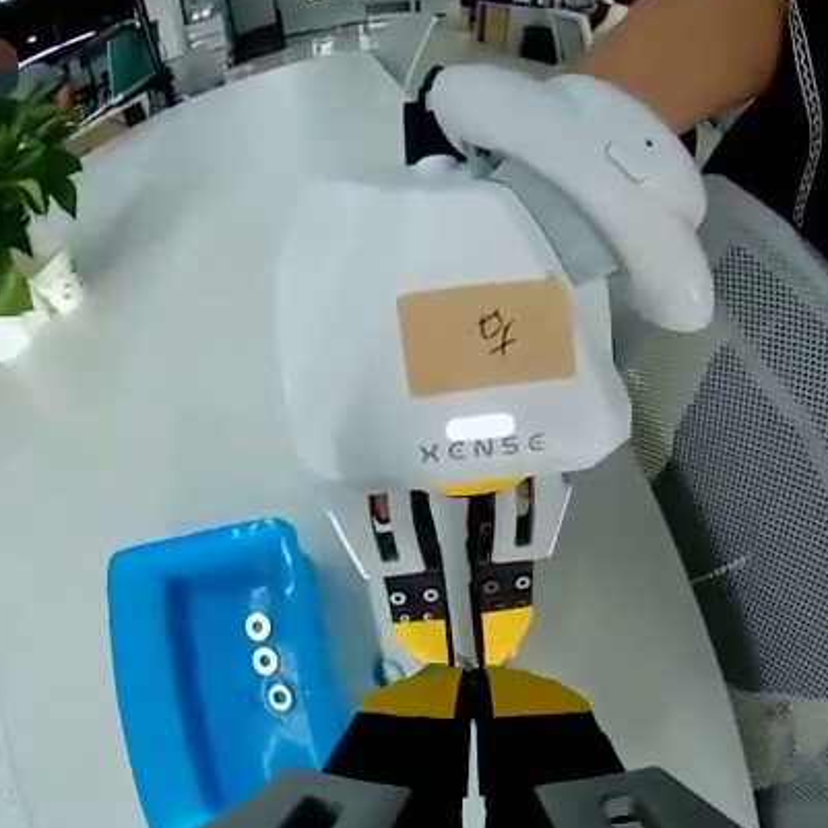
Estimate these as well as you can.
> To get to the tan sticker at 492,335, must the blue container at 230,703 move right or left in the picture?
right
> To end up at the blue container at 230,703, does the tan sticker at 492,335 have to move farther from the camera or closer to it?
farther
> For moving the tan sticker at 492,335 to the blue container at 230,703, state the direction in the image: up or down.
down
